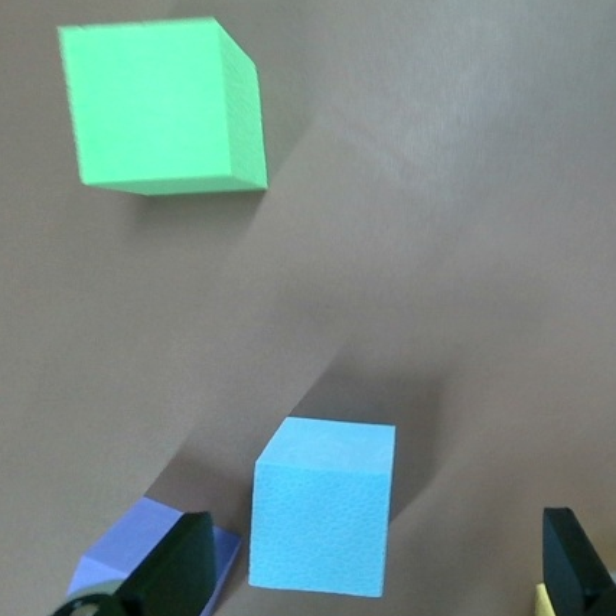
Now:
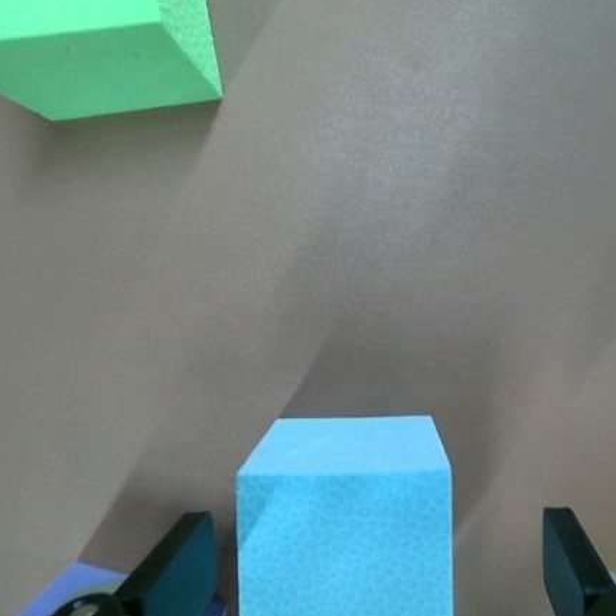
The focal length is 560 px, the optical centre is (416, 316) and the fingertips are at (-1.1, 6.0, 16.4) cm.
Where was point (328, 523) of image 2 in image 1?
[310, 498]
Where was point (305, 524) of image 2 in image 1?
[295, 497]
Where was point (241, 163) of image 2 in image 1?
[277, 235]
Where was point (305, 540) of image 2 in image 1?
[294, 506]
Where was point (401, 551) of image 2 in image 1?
[354, 521]
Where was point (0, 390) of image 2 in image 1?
[99, 376]
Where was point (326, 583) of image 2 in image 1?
[306, 534]
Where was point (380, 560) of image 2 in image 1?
[340, 525]
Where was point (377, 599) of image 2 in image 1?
[336, 548]
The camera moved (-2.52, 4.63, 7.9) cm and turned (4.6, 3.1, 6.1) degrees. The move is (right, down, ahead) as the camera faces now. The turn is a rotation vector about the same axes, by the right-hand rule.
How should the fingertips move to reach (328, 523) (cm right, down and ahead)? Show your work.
In image 1: (310, 498)
Lens distortion: small
With the camera's turn undone = (310, 498) rotated by (-4.6, -3.1, -6.1) degrees = (298, 564)
Disparity in y = 564 - 523 = 41 px
Pixels from centre = 564 - 316 = 248 px
Depth = (focal length × move down - pixels from centre × move ahead) / disparity = (560 × 4.63 - 248 × 7.9) / 41 = (2592.8 - 1959.2) / 41 = 633.6 / 41 = 15.5 cm
Right of the camera = (x - centre x) × depth / focal length = (328 - 416) × 15.5 / 560 = -2.4 cm
Down from the camera = (y - centre y) × depth / focal length = (523 - 316) × 15.5 / 560 = 5.7 cm
From the fingertips = (right, down, depth) - fingertips = (-2.4, 5.7, 15.5) - (-1.1, 6.0, 16.4) = (-1.3, -0.3, -0.9) cm
Between the fingers? yes
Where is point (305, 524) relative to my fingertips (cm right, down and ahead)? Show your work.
In image 1: (295, 497)
Lens distortion: small
With the camera's turn undone = (295, 497) rotated by (-4.6, -3.1, -6.1) degrees = (282, 565)
Disparity in y = 565 - 524 = 41 px
Pixels from centre = 565 - 316 = 249 px
Depth = (focal length × move down - pixels from centre × move ahead) / disparity = (560 × 4.63 - 249 × 7.9) / 41 = (2592.8 - 1967.1) / 41 = 625.7 / 41 = 15.3 cm
Right of the camera = (x - centre x) × depth / focal length = (305 - 416) × 15.3 / 560 = -3.0 cm
Down from the camera = (y - centre y) × depth / focal length = (524 - 316) × 15.3 / 560 = 5.7 cm
From the fingertips = (right, down, depth) - fingertips = (-3.0, 5.7, 15.3) - (-1.1, 6.0, 16.4) = (-1.9, -0.3, -1.1) cm
Between the fingers? yes
